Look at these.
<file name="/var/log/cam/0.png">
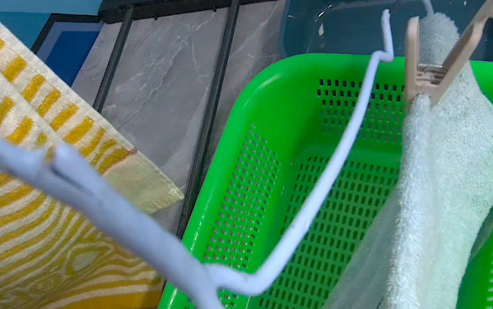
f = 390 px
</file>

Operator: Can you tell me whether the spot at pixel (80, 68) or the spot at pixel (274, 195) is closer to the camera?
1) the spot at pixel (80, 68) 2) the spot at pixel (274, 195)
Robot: 2) the spot at pixel (274, 195)
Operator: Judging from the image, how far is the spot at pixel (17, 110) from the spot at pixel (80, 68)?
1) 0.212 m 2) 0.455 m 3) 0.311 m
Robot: 2) 0.455 m
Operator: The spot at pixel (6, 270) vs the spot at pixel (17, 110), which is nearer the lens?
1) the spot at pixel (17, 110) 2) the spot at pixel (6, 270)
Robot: 1) the spot at pixel (17, 110)
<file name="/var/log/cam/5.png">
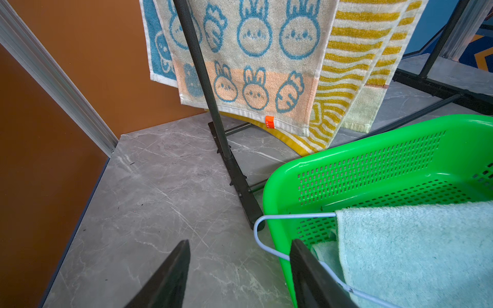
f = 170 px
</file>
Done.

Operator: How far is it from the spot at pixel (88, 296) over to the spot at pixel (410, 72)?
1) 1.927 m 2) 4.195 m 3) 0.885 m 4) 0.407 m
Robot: 3) 0.885 m
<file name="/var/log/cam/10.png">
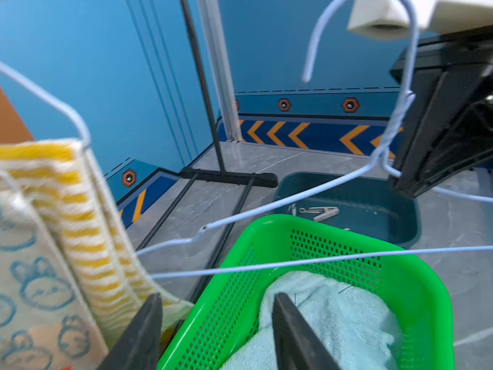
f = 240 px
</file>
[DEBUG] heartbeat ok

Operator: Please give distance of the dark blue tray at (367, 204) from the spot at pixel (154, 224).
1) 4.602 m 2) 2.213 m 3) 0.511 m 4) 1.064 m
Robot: 3) 0.511 m
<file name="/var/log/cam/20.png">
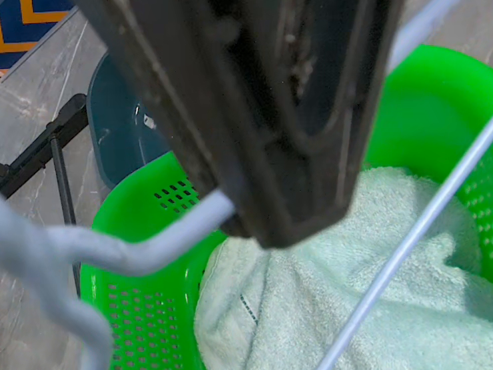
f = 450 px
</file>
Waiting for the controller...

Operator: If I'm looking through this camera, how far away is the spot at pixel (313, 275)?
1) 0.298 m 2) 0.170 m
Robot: 1) 0.298 m
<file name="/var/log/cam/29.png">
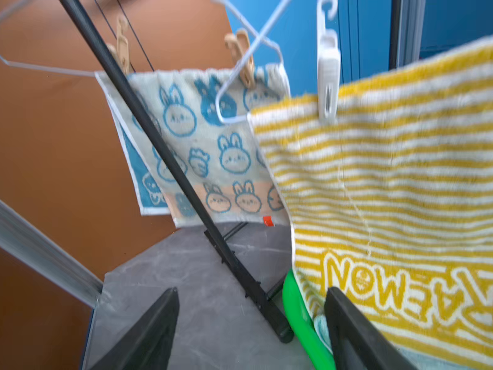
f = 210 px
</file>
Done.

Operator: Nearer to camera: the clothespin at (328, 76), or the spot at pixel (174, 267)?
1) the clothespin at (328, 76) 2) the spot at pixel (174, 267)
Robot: 1) the clothespin at (328, 76)
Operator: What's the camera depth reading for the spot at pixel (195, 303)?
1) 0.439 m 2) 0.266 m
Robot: 1) 0.439 m
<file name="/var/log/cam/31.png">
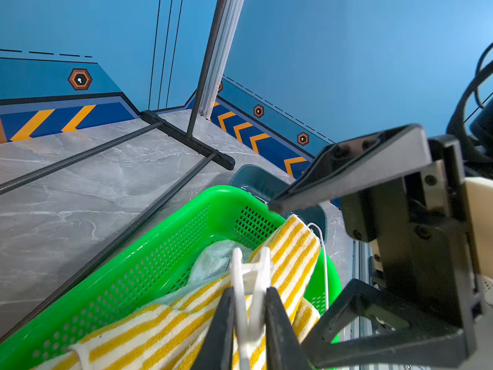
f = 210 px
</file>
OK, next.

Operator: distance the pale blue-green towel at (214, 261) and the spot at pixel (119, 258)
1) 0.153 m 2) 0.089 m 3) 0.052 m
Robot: 1) 0.153 m
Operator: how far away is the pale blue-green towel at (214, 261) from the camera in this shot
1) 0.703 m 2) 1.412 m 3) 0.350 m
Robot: 3) 0.350 m
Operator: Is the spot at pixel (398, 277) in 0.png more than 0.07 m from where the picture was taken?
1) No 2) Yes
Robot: 2) Yes
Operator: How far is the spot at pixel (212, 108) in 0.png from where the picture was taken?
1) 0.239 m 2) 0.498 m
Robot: 2) 0.498 m
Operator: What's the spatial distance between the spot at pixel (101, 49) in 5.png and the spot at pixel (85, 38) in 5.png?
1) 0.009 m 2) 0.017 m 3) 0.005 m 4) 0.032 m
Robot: 4) 0.032 m
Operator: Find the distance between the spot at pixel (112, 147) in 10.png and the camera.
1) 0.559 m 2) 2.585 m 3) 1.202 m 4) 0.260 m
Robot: 1) 0.559 m
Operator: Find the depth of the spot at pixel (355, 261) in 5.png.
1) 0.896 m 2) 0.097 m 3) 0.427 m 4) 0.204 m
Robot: 4) 0.204 m
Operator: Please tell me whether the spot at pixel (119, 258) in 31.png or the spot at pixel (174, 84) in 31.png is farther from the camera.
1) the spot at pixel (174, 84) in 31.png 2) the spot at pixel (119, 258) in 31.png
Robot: 1) the spot at pixel (174, 84) in 31.png
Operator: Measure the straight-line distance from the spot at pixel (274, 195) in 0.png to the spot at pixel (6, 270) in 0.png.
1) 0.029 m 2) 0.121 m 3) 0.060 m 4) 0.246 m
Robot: 4) 0.246 m
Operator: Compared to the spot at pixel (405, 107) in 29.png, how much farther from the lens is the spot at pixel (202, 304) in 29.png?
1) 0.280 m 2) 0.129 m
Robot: 1) 0.280 m
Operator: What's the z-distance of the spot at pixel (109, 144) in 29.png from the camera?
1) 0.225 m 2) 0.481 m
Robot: 2) 0.481 m
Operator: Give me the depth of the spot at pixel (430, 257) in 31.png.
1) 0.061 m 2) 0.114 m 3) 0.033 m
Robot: 2) 0.114 m
